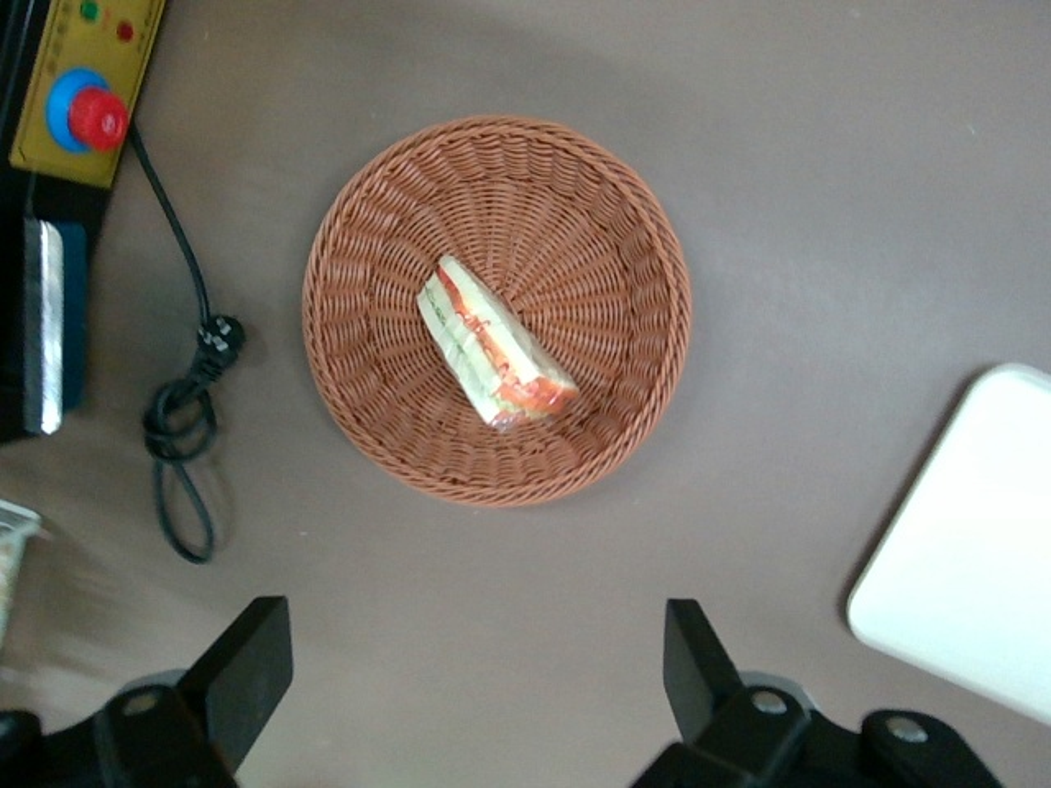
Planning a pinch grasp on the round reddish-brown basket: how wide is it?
294 millimeters.
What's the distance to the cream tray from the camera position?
550 millimeters.
